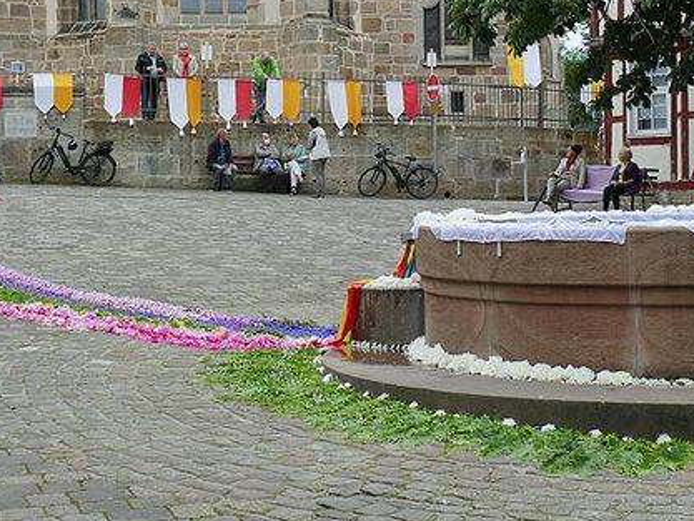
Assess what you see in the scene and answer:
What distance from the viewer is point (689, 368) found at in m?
7.13

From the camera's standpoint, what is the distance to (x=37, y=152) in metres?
29.0

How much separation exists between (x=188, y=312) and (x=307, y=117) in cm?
1901

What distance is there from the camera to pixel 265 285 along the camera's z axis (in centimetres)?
1478

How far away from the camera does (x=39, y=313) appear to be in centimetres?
1177

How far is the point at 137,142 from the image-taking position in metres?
28.8

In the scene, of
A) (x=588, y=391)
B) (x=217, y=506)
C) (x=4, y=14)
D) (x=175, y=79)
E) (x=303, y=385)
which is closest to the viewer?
(x=217, y=506)

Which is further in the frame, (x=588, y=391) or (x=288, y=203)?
(x=288, y=203)

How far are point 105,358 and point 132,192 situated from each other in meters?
17.5

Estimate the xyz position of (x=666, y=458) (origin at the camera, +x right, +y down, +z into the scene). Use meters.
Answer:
(1.49, 0.92, 6.44)

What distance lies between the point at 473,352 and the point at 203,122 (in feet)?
72.3

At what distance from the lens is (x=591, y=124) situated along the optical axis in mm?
24073

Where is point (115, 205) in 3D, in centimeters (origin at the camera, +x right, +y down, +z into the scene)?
(-384, -93, 2341)

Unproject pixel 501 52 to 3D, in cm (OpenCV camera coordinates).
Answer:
(386, -520, 3423)

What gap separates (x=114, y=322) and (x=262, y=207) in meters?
13.3

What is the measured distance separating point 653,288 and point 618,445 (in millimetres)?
938

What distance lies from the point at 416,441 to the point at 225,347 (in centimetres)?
366

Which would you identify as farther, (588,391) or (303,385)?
(303,385)

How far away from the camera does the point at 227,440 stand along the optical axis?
7.26 metres

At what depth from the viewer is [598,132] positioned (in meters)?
32.0

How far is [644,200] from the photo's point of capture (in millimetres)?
24004

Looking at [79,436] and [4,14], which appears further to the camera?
[4,14]

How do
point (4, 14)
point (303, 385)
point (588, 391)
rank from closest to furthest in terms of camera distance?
point (588, 391) → point (303, 385) → point (4, 14)
